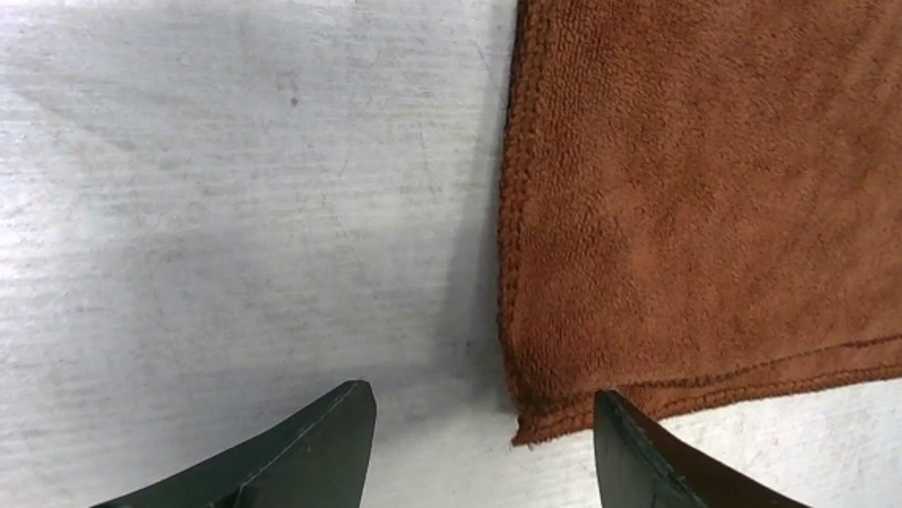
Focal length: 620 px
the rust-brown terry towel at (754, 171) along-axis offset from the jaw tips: 6.4 cm
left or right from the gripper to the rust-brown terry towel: Right
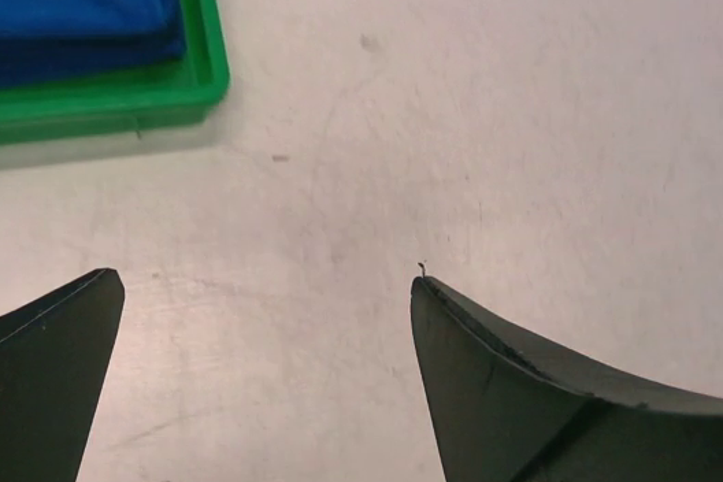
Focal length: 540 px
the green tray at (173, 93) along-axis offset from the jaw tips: 19.1 cm
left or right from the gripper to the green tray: Left
